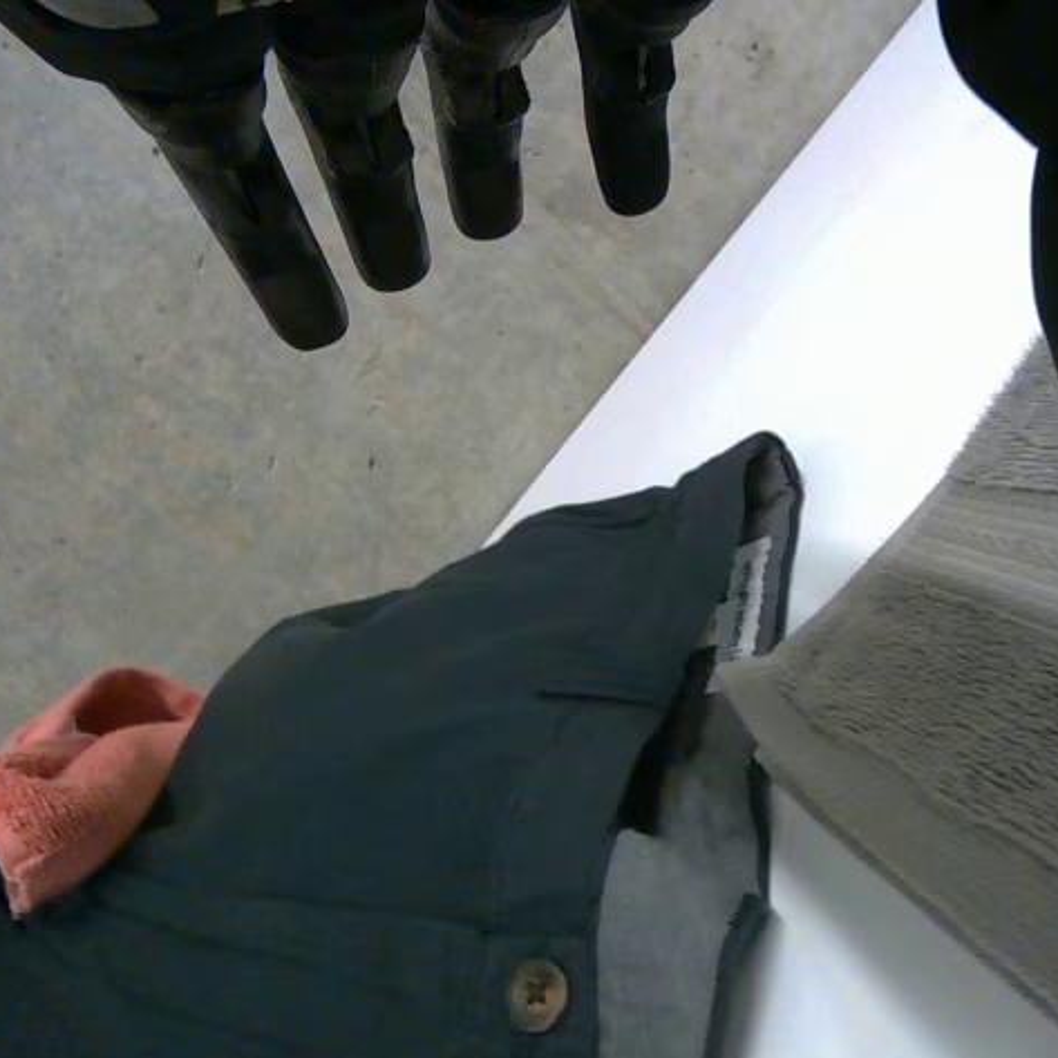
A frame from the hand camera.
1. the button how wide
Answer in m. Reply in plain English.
About 0.016 meters.
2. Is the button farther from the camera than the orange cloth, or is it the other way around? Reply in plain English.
Probably the orange cloth.
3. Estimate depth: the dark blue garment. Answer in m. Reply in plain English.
Approximately 0.263 meters.
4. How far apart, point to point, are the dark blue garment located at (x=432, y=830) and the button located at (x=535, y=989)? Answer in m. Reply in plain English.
~0.059 meters
